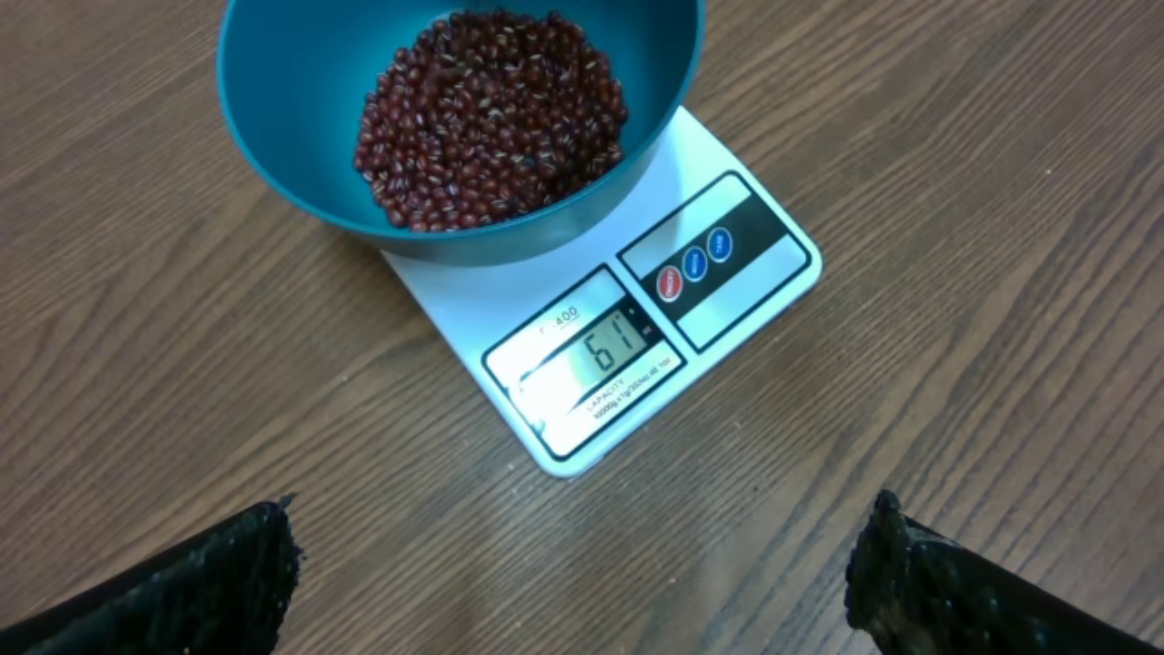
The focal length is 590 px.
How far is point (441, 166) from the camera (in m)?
0.249
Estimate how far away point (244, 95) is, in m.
0.202
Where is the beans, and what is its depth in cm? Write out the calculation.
Location: (491, 119)
Edges: (360, 172), (608, 62)
Size in pixels = sqrt((608 - 360)^2 + (172 - 62)^2) = 271 px
Real size ≈ 11.7 cm
Distance = focal length * real size / size in pixels = 590 * 11.7 / 271 = 25.5 cm
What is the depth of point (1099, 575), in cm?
22.6
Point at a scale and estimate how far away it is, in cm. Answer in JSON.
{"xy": [464, 301], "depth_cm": 25.5}
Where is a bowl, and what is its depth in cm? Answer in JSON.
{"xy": [273, 82], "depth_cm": 21.9}
